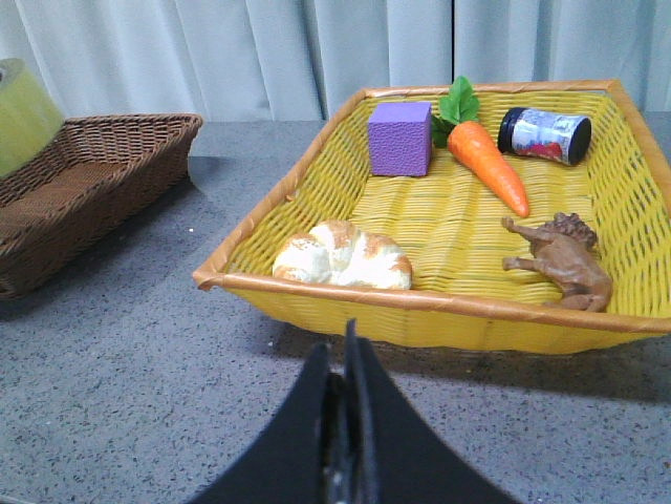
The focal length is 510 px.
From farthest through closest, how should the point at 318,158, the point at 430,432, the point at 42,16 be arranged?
the point at 42,16 > the point at 318,158 > the point at 430,432

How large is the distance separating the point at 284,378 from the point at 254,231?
0.112 metres

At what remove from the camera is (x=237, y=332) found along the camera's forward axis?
1.265 feet

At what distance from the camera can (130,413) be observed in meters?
0.329

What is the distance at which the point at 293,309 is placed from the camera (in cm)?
32.8

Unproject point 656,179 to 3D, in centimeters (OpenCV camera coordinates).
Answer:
(22.9, -4.3, 36.8)

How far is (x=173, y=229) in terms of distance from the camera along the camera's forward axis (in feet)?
1.769

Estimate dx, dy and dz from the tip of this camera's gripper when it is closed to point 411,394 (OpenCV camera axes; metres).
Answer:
(0.045, 0.062, 0.199)

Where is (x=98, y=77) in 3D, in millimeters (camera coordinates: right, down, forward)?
(-396, -275, 882)

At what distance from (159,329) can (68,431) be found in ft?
0.314

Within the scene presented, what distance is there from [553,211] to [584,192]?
0.048 meters

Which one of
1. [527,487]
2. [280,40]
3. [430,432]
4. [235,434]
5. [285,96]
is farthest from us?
[285,96]

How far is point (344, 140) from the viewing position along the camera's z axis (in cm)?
55.0

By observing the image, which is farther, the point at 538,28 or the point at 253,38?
the point at 253,38

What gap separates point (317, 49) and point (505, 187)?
395 millimetres

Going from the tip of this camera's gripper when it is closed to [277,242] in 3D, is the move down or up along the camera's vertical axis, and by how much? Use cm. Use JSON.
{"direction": "up", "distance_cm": 3.0}

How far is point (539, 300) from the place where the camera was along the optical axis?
1.181 feet

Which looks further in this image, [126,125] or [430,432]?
[126,125]

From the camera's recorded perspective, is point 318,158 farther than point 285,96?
No

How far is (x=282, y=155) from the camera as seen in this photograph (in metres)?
0.687

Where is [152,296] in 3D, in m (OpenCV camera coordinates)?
(-0.152, 0.048, 0.438)

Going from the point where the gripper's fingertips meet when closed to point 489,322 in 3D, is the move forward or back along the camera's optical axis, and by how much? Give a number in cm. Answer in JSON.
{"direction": "forward", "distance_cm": 16.7}

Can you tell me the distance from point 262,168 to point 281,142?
9.0cm

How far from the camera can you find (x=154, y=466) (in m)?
0.293

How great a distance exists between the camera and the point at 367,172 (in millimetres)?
561

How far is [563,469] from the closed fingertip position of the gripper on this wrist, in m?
0.204

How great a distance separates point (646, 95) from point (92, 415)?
0.711 metres
